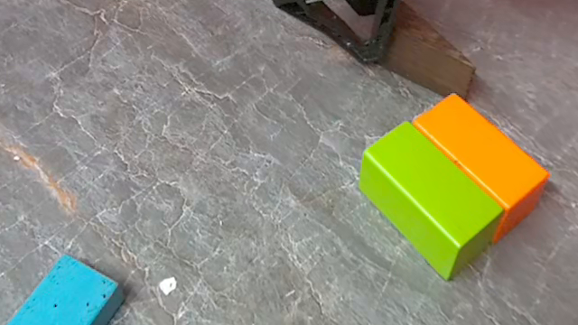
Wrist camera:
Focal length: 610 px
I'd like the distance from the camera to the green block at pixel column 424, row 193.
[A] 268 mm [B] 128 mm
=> A
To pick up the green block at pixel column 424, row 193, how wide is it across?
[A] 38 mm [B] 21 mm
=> A
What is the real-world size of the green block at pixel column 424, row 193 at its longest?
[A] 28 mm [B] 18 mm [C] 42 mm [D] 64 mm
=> D
